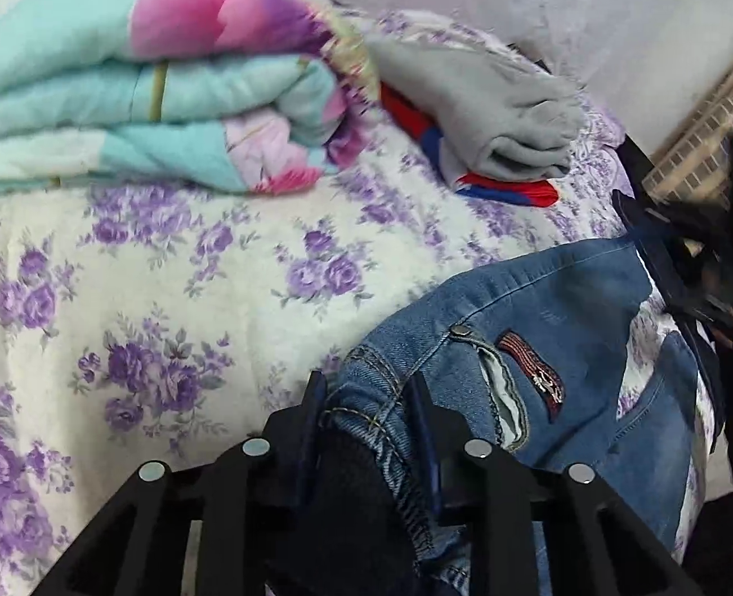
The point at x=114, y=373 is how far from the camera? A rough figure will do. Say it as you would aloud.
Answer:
one hundred eight millimetres
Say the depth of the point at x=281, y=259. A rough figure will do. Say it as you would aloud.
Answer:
one hundred seventy-three millimetres
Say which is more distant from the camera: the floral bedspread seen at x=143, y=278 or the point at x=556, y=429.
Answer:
the point at x=556, y=429
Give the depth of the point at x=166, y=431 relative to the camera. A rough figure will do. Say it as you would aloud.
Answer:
one hundred nine millimetres
